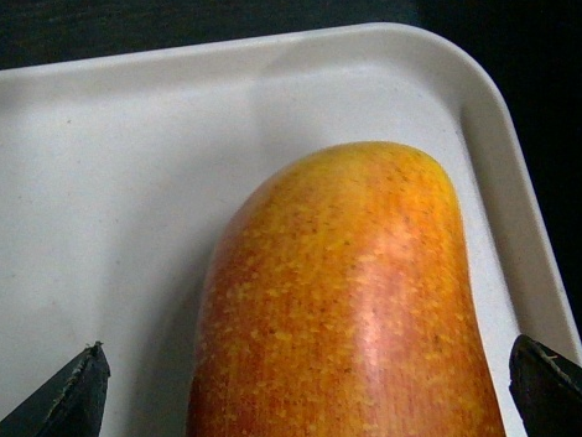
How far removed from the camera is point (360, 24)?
6.08 inches

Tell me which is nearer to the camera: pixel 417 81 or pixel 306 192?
pixel 306 192

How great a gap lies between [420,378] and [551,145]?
4.39 inches

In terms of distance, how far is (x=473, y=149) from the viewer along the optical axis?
14.6 centimetres

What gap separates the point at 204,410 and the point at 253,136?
3.27 inches

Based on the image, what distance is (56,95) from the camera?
0.448 ft

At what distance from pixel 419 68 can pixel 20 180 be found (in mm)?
117

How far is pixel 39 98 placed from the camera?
0.135m

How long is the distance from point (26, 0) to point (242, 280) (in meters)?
0.121

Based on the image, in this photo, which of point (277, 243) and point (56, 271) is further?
point (56, 271)

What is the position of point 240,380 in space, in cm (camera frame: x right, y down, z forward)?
(-0.8, 2.6, 7.9)

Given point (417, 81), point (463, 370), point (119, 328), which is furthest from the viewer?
point (417, 81)

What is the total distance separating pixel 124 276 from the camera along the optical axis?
0.130 m

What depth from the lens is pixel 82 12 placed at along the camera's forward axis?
0.491 ft

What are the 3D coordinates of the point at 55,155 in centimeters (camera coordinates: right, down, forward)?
(-6.5, -1.7, 13.5)

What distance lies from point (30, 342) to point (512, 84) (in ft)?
0.522

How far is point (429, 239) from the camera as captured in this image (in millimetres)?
91

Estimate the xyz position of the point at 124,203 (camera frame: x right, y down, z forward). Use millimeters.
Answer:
(-45, -4, 135)

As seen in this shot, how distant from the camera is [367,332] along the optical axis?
0.258 feet

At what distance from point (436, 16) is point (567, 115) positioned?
51 millimetres

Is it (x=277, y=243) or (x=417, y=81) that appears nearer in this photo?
(x=277, y=243)

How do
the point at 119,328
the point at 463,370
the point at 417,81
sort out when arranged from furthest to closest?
1. the point at 417,81
2. the point at 119,328
3. the point at 463,370

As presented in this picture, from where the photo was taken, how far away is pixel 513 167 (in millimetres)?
142
